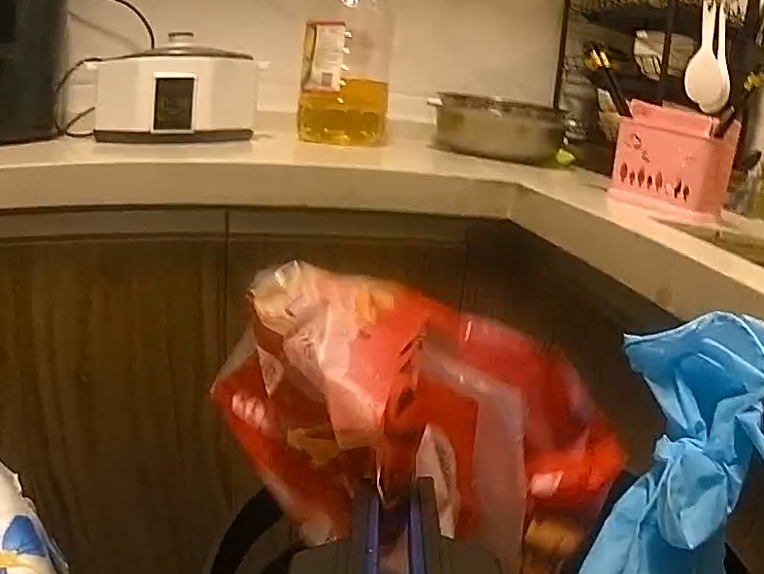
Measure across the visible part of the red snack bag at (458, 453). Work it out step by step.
Actual size ≈ 10.3 cm
Opposite edges: (225, 365), (600, 507)
Size in pixels = √((600 − 225)² + (507 − 365)²) = 401 px
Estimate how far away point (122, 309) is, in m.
0.670
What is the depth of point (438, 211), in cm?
69.7
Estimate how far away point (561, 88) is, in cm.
123.4
